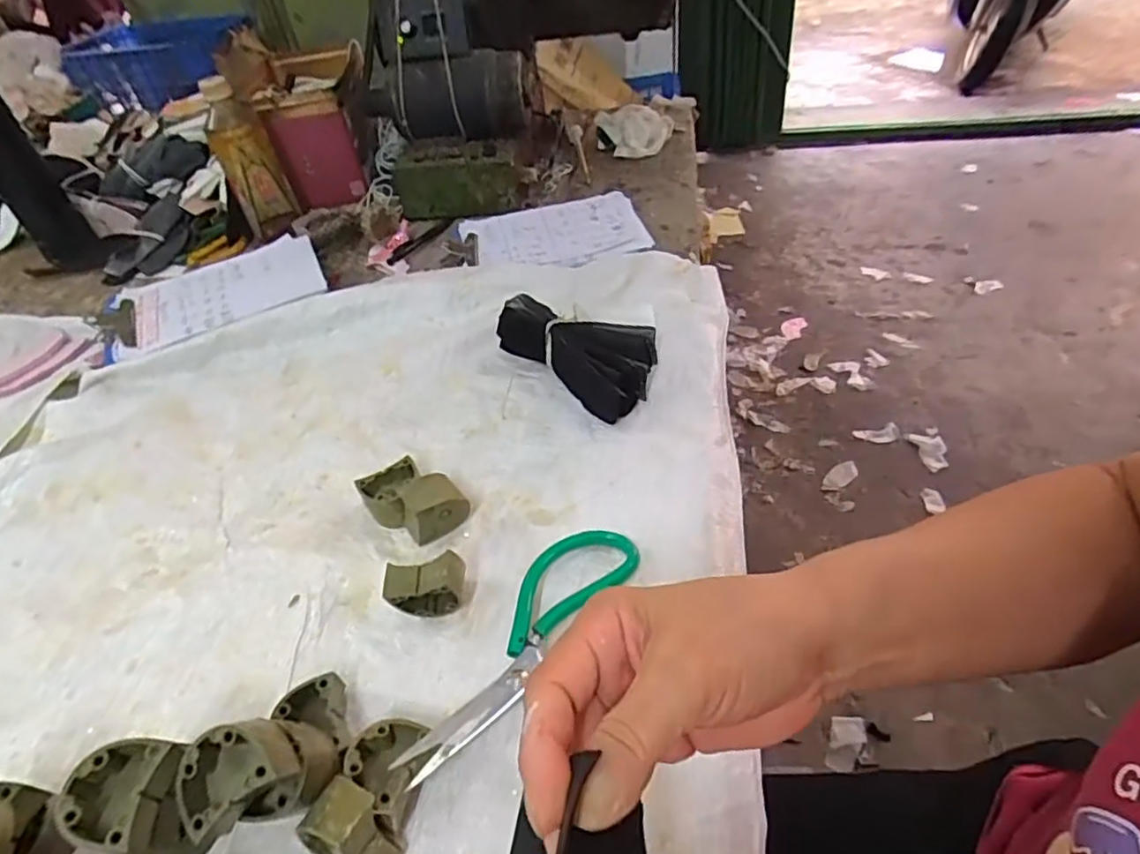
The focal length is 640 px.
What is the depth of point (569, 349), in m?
0.537
